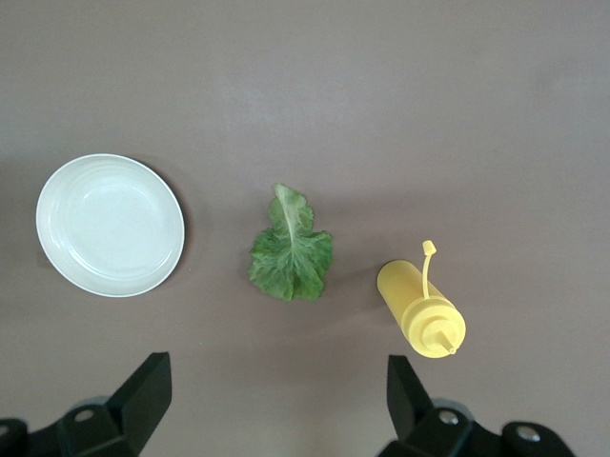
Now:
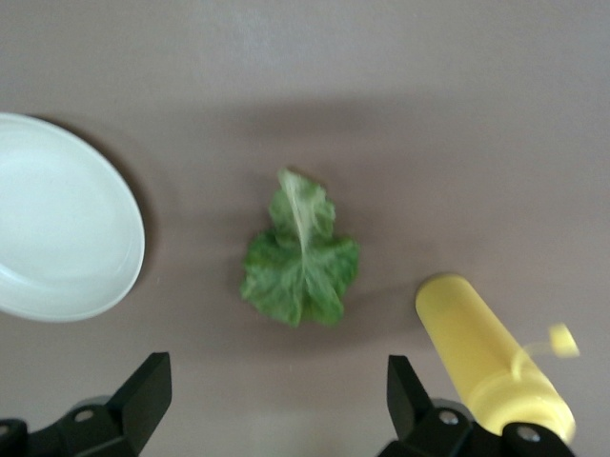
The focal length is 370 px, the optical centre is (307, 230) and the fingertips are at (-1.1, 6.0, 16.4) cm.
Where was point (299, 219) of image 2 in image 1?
[288, 217]
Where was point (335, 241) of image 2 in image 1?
[314, 234]
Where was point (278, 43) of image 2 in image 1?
[272, 108]
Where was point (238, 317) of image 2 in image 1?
[246, 296]
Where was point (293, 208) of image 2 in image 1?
[283, 209]
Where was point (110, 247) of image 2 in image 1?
[158, 243]
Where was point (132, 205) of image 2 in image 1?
[177, 211]
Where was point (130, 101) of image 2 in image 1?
[179, 145]
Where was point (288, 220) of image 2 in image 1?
[281, 219]
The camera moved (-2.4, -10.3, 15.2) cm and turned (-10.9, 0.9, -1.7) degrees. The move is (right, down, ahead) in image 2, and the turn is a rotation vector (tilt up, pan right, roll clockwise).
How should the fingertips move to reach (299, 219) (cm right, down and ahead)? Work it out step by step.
Match in image 1: (288, 217)
Lens distortion: small
Corrected for the turn = (288, 217) rotated by (10.9, -0.9, 1.7) degrees = (283, 144)
Disparity in y = 144 - 219 = -75 px
Pixels from centre = 144 - 230 = -86 px
Depth = (focal length × move down - pixels from centre × move ahead) / disparity = (370 × (-10.3) - (-86) × 15.2) / (-75) = (-3811 - (-1307.2)) / (-75) = -2503.8 / (-75) = 33.4 cm
Right of the camera = (x - centre x) × depth / focal length = (299 - 307) × 33.4 / 370 = -0.7 cm
Down from the camera = (y - centre y) × depth / focal length = (219 - 230) × 33.4 / 370 = -1.0 cm
Offset = (right, down, depth) - fingertips = (-0.7, -1.0, 33.4) - (-1.1, 6.0, 16.4) = (0.4, -7.0, 17.0) cm
Between the fingers? no
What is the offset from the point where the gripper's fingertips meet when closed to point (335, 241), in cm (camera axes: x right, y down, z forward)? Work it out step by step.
Match in image 1: (314, 234)
Lens distortion: small
Corrected for the turn = (314, 234) rotated by (10.9, -0.9, 1.7) degrees = (309, 163)
Disparity in y = 163 - 241 = -78 px
Pixels from centre = 163 - 230 = -67 px
Depth = (focal length × move down - pixels from centre × move ahead) / disparity = (370 × (-10.3) - (-67) × 15.2) / (-78) = (-3811 - (-1018.4)) / (-78) = -2792.6 / (-78) = 35.8 cm
Right of the camera = (x - centre x) × depth / focal length = (335 - 307) × 35.8 / 370 = 2.7 cm
Down from the camera = (y - centre y) × depth / focal length = (241 - 230) × 35.8 / 370 = 1.1 cm
Offset = (right, down, depth) - fingertips = (2.7, 1.1, 35.8) - (-1.1, 6.0, 16.4) = (3.8, -4.9, 19.4) cm
Between the fingers? no
